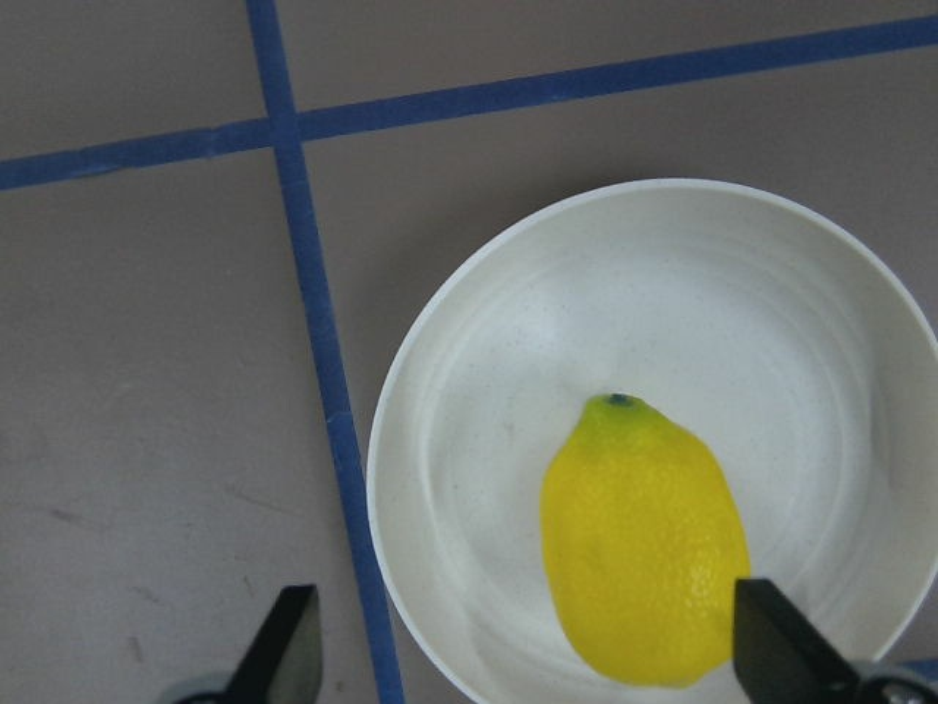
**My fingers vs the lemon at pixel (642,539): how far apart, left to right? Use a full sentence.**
The TCP must translate sideways to align with the lemon at pixel (642,539), by 35 millimetres to the right.

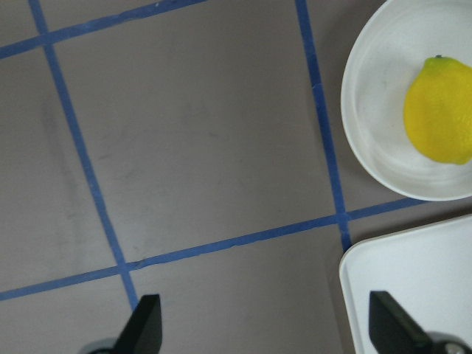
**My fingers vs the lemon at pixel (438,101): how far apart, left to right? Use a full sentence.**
The TCP must translate sideways to align with the lemon at pixel (438,101), by 146 millimetres to the right.

